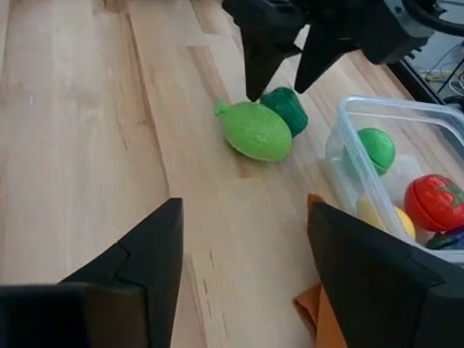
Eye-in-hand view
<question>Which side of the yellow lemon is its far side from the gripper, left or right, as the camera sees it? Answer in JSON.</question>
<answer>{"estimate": "right"}</answer>
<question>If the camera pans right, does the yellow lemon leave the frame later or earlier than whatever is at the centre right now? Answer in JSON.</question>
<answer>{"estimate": "later"}</answer>
